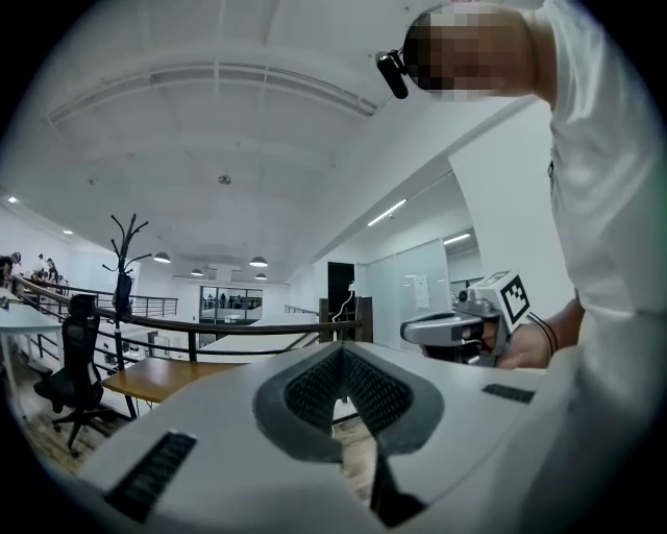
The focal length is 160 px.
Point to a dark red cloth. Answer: not in frame
